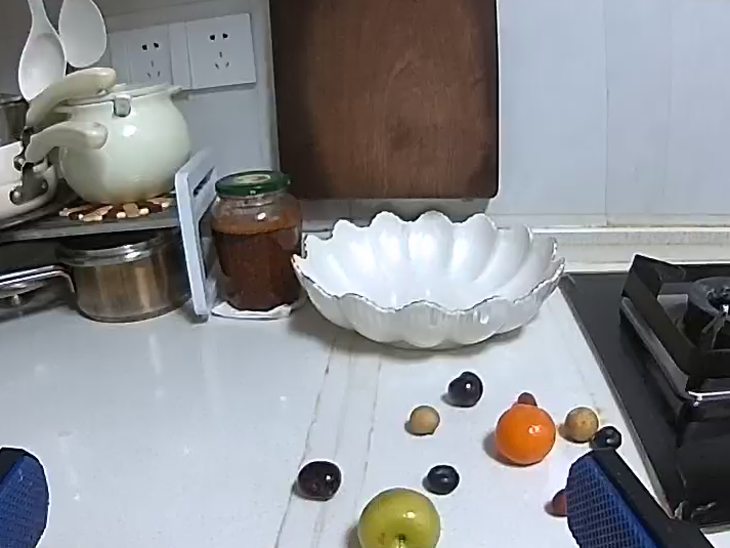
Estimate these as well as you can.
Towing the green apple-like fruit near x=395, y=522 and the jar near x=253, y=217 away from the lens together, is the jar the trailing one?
no
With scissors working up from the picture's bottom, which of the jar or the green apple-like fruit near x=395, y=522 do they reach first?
the green apple-like fruit
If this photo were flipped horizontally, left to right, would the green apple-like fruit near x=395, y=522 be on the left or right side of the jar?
left
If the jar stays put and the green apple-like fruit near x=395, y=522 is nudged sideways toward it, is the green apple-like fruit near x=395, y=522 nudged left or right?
left
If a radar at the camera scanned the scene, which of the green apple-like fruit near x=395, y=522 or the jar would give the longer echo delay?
the jar
